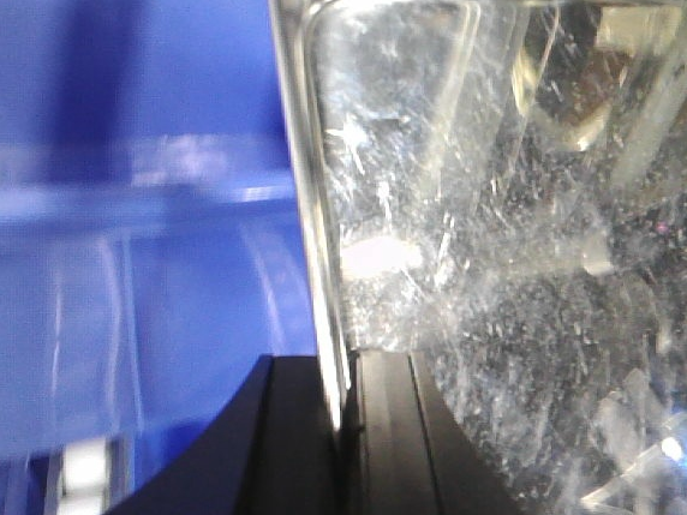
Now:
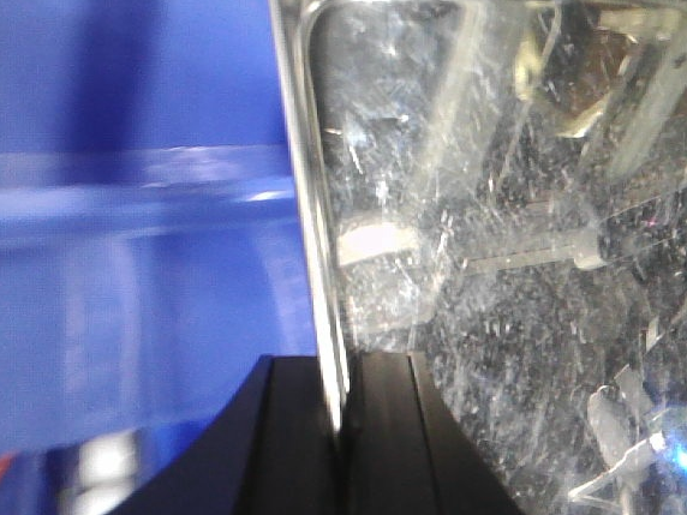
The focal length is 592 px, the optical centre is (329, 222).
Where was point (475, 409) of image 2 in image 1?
[477, 410]
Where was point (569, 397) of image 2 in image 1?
[573, 399]
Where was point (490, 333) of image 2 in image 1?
[493, 333]
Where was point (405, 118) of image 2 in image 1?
[407, 118]
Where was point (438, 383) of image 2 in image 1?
[441, 384]
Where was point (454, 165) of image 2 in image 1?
[456, 165]
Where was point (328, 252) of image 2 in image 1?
[329, 253]
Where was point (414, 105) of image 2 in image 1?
[416, 105]
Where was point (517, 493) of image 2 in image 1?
[520, 495]
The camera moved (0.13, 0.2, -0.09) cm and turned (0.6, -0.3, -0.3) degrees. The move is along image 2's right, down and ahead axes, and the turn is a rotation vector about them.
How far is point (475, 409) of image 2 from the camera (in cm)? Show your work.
Same point in image 1: (477, 410)
Lens distortion: small
With the camera's turn undone = (477, 410) rotated by (-0.6, 0.3, 0.3) degrees = (480, 418)
Disparity in y = 418 − 409 = 9 px, too small to triangulate
Depth by eye ≈ 16.0 cm
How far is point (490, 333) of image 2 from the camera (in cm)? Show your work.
Same point in image 1: (493, 333)
Lens distortion: small
With the camera's turn undone = (493, 333) rotated by (-0.6, 0.3, 0.3) degrees = (496, 340)
Disparity in y = 340 − 333 = 7 px, too small to triangulate
Depth by eye ≈ 16.6 cm
